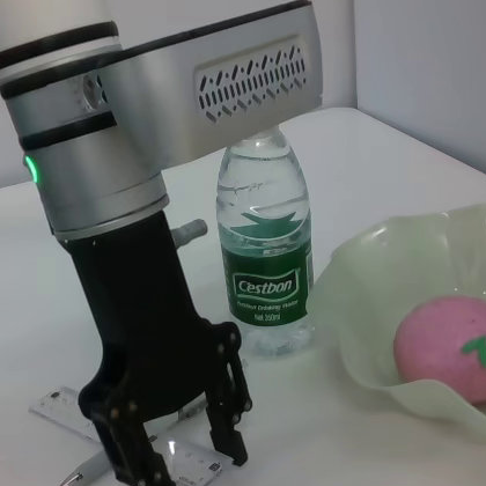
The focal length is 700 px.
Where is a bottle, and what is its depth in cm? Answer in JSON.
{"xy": [263, 212], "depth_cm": 42.4}
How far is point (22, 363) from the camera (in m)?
0.510
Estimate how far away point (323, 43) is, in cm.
85.2
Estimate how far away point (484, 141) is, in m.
0.680
